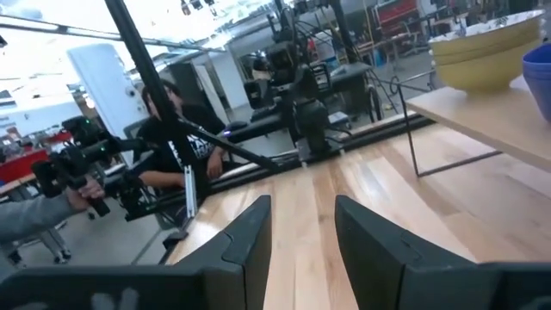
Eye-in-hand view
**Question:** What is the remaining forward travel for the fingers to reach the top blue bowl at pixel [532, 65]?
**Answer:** Depth-wise, along the approach, the top blue bowl at pixel [532, 65] lies in front of the fingers by 5.3 inches.

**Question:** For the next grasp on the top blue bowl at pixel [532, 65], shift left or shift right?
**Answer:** Compared with the jaws, the top blue bowl at pixel [532, 65] is off to the right.

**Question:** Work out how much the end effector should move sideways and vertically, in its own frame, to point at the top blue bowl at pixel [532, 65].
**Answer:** To center the top blue bowl at pixel [532, 65] on the tool axis, the gripper moves 7.5 inches right and 1.8 inches up.

